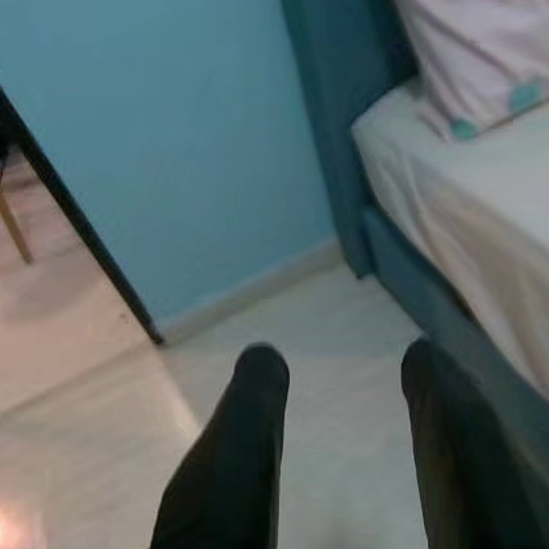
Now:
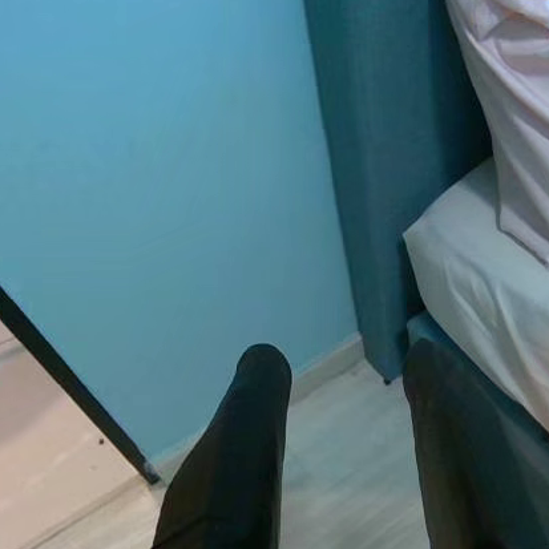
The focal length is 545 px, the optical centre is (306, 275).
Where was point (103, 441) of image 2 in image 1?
[124, 315]
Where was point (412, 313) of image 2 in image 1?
[366, 204]
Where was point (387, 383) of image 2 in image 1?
[359, 278]
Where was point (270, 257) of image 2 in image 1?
[252, 151]
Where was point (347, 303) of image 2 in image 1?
[324, 204]
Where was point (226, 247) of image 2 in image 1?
[214, 137]
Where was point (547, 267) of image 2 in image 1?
[443, 140]
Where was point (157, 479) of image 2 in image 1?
[162, 340]
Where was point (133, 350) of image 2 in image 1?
[141, 217]
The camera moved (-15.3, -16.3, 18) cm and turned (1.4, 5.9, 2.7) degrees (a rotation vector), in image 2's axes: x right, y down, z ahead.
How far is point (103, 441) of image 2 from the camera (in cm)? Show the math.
In image 1: (124, 315)
Lens distortion: small
With the camera's turn undone = (124, 315) rotated by (-1.4, -5.9, -2.7) degrees = (61, 341)
Shift in y = 341 − 441 = -100 px
Pixels from centre = 341 − 275 = 66 px
Depth = (focal length × move down − pixels from centre × move ahead) ÷ shift = (545 × (-16.3) − 66 × 18) ÷ (-100) = (-8883.5 − 1188) ÷ (-100) = -10071.5 ÷ (-100) = 100.7 cm
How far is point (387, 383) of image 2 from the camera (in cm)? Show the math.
In image 1: (359, 278)
Lens distortion: small
With the camera's turn undone = (359, 278) rotated by (-1.4, -5.9, -2.7) degrees = (303, 290)
Shift in y = 290 − 383 = -93 px
Pixels from centre = 290 − 275 = 15 px
Depth = (focal length × move down − pixels from centre × move ahead) ÷ shift = (545 × (-16.3) − 15 × 18) ÷ (-93) = (-8883.5 − 270) ÷ (-93) = -9153.5 ÷ (-93) = 98.4 cm
